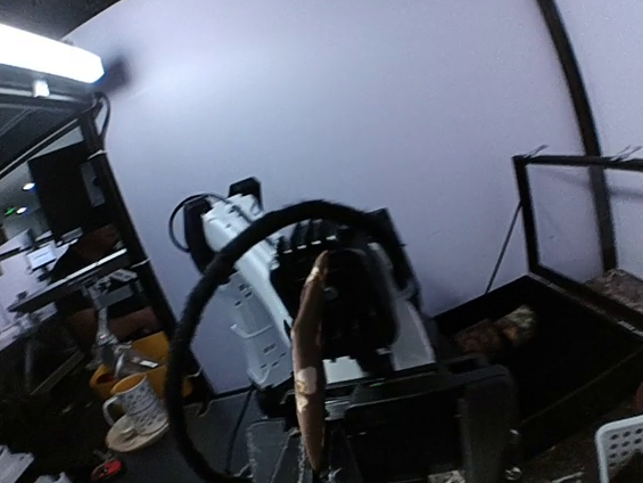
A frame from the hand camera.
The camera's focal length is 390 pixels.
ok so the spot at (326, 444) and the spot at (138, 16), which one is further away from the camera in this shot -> The spot at (138, 16).
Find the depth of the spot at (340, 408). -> 16 cm.
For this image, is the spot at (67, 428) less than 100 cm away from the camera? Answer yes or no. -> No.
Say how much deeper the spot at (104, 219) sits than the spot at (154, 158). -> 15 cm.
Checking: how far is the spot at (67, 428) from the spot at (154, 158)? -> 229 cm.
